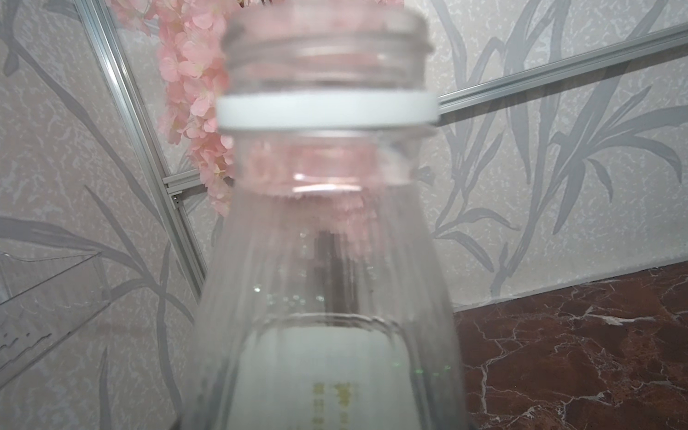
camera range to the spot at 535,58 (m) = 0.566
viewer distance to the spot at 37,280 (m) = 0.345
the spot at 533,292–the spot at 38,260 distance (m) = 0.828
